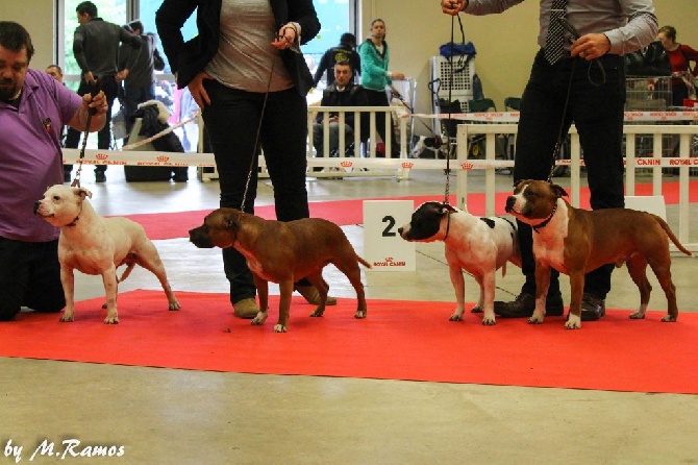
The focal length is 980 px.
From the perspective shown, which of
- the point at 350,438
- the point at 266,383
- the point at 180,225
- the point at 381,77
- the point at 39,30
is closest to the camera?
the point at 350,438

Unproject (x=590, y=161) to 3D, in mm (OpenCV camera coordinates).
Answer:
(960, -284, 3910)

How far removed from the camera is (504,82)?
16234 mm

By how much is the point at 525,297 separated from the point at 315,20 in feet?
4.72

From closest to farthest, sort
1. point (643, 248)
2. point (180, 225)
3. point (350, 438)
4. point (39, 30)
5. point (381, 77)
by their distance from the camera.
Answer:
1. point (350, 438)
2. point (643, 248)
3. point (180, 225)
4. point (381, 77)
5. point (39, 30)

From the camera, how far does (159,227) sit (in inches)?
287

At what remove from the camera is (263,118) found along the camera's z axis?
403 centimetres

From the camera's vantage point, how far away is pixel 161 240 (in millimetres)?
6637

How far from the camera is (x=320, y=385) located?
2.93 m

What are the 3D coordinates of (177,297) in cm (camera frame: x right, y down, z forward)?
(-79, 30, 454)

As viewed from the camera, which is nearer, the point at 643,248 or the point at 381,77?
the point at 643,248

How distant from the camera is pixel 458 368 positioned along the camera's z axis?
3113 mm

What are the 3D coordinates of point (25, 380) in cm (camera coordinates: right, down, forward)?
(-99, 45, 299)

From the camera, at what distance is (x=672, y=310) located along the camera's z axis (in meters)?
3.88

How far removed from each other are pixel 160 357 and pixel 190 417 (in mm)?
747

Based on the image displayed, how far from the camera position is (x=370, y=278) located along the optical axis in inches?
203

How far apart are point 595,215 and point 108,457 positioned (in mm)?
2224

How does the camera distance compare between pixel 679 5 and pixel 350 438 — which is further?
pixel 679 5

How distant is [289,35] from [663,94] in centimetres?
991

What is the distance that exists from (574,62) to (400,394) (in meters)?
1.64

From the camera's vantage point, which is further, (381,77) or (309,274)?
(381,77)

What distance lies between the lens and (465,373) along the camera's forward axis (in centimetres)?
304

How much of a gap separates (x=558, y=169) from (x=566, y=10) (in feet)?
28.3
